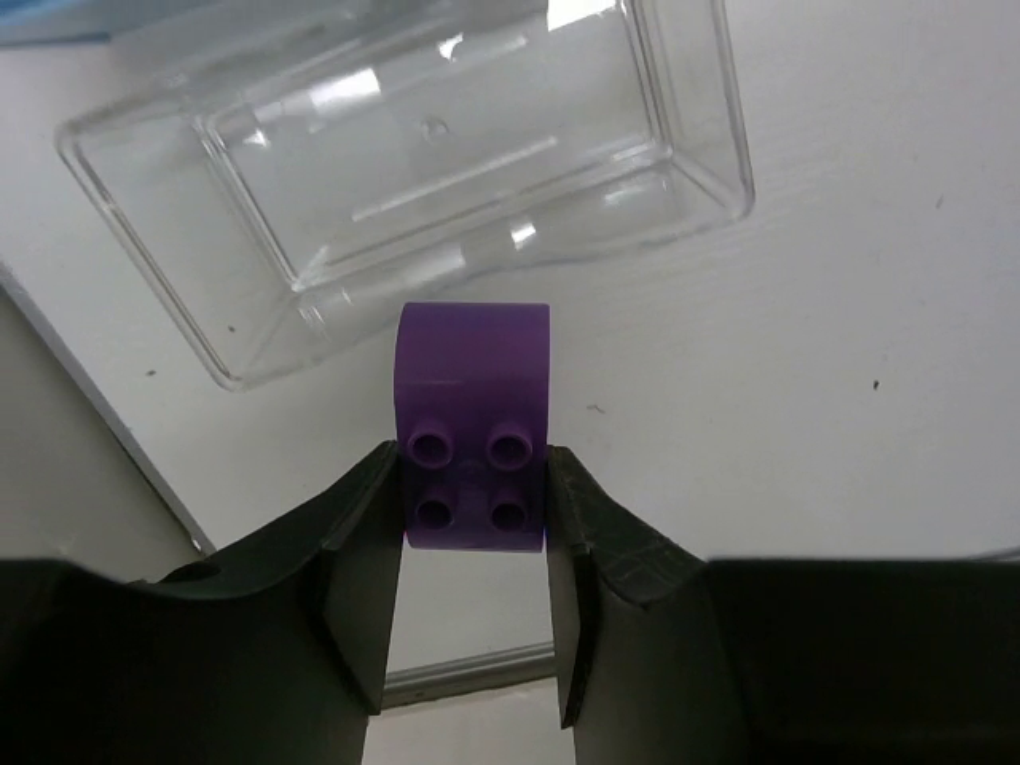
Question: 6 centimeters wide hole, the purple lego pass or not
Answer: yes

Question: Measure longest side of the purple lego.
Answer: 5.5 centimeters

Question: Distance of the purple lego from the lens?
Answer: 12.7 centimeters

